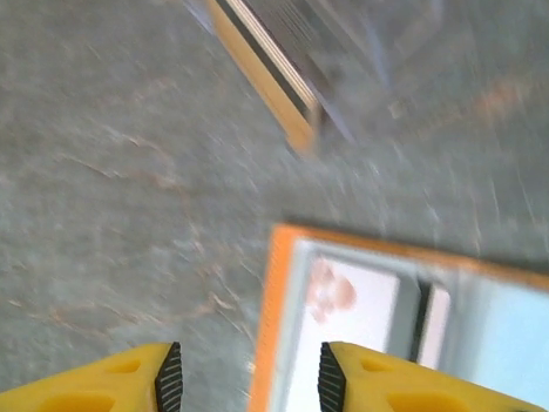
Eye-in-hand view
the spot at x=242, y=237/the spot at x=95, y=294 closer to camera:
spot at x=242, y=237
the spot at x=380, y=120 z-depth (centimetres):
19.1
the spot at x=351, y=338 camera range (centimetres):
18.6
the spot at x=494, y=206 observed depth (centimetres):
17.3
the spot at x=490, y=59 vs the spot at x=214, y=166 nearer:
spot at x=490, y=59
